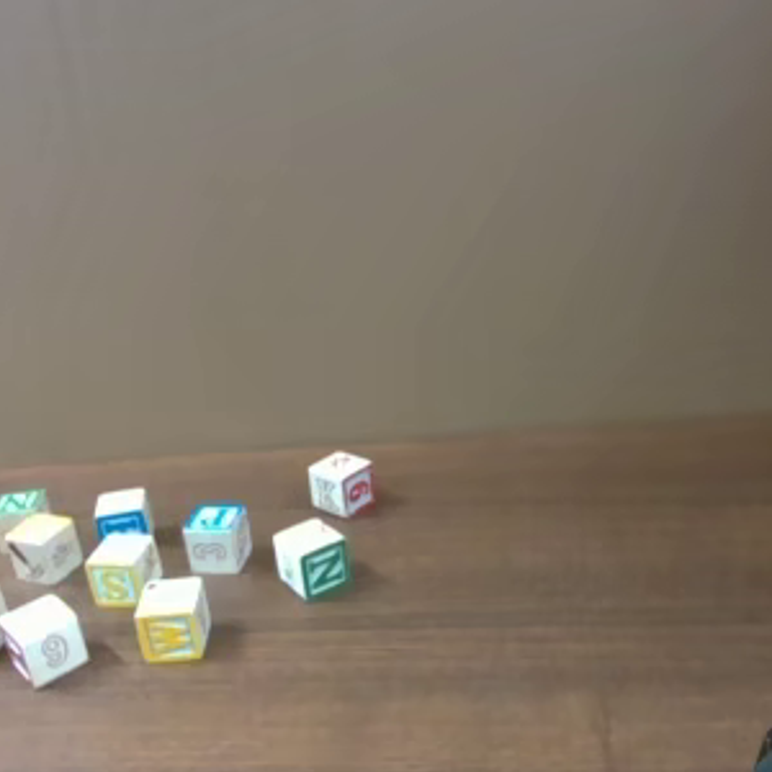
- Would the yellow-faced cube seen at (176, 618) survive a crop that discards the right half of the image?
- yes
- In the camera image, which one lacks the other on its right side: the topmost cube seen at (340, 474) or the yellow-faced cube seen at (176, 618)?
- the topmost cube
